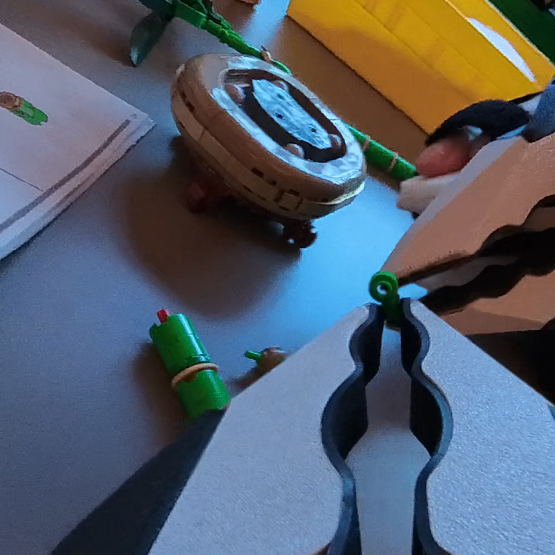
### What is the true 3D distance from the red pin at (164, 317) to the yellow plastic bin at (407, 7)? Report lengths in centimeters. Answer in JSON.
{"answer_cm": 40.9}

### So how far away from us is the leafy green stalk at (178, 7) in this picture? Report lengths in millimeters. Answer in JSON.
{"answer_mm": 358}

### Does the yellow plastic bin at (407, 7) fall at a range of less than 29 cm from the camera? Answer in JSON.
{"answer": false}

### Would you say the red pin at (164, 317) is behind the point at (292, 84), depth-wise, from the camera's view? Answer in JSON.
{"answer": false}

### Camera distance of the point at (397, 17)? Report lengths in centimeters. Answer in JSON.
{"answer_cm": 51.1}

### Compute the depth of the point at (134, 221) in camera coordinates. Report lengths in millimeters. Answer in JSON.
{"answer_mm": 268}

